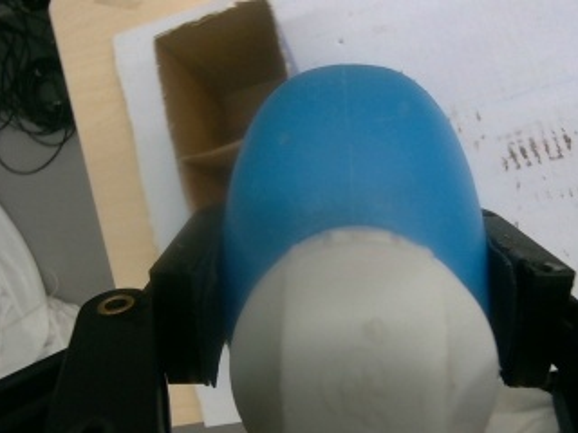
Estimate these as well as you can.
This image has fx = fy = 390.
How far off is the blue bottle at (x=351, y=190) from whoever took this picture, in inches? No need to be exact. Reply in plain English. From where the picture was taken, the blue bottle at (x=351, y=190) is about 3 in away.
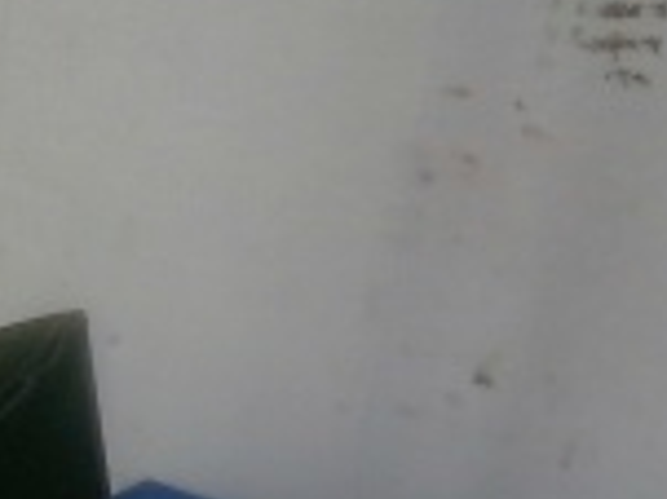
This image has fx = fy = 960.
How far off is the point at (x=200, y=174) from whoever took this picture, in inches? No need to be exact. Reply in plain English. From where the picture was taken, the point at (x=200, y=174) is about 15 in away.
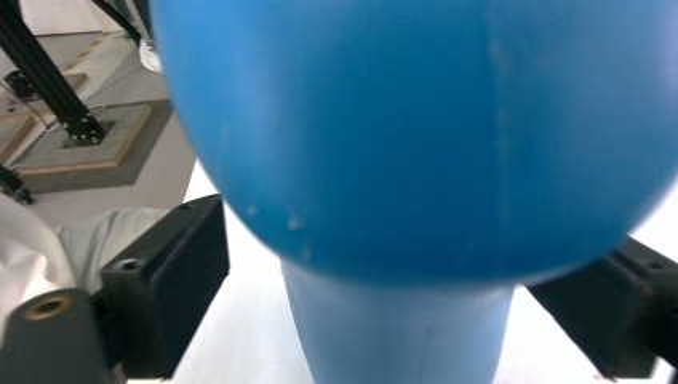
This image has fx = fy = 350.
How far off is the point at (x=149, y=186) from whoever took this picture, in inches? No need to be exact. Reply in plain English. From where the picture was taken, the point at (x=149, y=186) is about 50 in away.
